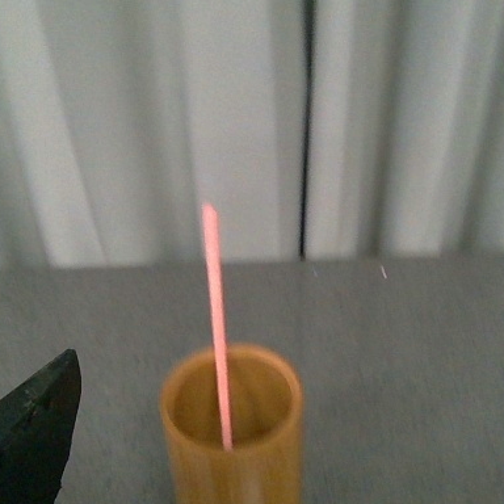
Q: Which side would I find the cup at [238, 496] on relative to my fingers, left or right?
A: left
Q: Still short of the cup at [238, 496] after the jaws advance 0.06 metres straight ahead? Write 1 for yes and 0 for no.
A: 1
